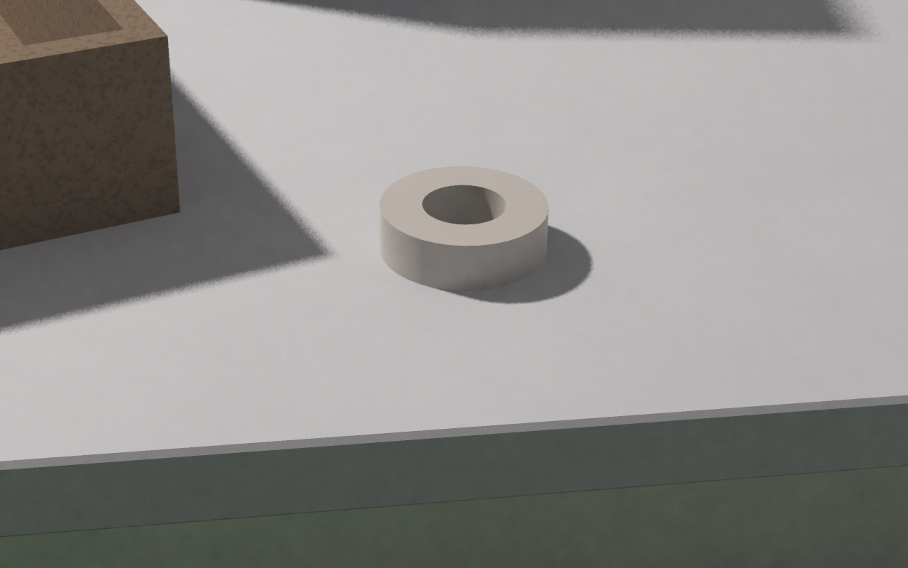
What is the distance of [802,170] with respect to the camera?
732mm

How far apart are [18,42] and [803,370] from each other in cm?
42.4

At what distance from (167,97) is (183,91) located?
128 mm

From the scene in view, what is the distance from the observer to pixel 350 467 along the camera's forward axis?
0.57 meters

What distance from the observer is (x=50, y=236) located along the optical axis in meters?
0.67

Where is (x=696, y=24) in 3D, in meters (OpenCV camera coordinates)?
(0.121, -0.130, 0.870)

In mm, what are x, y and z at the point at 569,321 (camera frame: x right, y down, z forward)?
(42, 14, 625)

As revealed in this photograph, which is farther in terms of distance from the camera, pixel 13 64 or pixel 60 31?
pixel 60 31

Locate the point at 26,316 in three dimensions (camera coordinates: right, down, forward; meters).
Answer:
(-0.153, 0.012, 0.621)

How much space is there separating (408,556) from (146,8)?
3.120ft

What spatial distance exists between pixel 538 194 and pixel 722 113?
148 millimetres

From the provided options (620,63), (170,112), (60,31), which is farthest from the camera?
(620,63)

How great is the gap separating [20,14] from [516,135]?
24.5 centimetres

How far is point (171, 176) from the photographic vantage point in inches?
26.81

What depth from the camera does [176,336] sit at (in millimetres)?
612

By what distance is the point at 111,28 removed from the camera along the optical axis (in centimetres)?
67.2

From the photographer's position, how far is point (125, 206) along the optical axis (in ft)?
2.22

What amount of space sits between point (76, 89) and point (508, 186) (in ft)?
0.55

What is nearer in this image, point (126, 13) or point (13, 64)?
point (13, 64)

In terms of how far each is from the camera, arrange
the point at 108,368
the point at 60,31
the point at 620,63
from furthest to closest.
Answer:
the point at 620,63, the point at 60,31, the point at 108,368

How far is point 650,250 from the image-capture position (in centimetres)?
67.0

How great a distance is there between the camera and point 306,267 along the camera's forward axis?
655 millimetres
